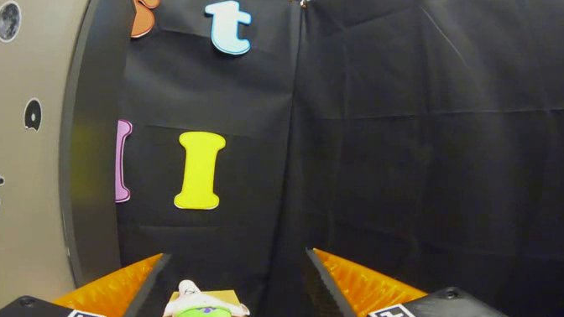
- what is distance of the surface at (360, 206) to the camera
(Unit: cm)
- about 80 centimetres
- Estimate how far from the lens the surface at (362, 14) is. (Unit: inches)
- about 31 inches
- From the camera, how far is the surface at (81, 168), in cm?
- about 36 centimetres
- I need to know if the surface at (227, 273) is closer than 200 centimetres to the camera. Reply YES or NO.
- YES
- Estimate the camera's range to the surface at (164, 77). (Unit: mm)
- about 831 millimetres
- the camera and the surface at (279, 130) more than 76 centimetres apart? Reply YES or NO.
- YES
